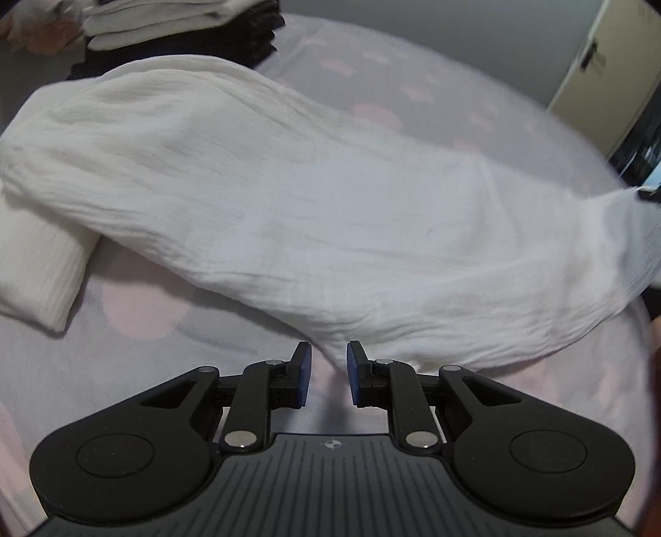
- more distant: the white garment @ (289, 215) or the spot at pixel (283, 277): white garment @ (289, 215)
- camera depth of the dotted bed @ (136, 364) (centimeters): 15
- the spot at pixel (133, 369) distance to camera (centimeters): 15
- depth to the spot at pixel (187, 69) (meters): 0.22
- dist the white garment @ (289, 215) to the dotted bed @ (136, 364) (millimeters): 151
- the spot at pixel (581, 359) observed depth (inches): 9
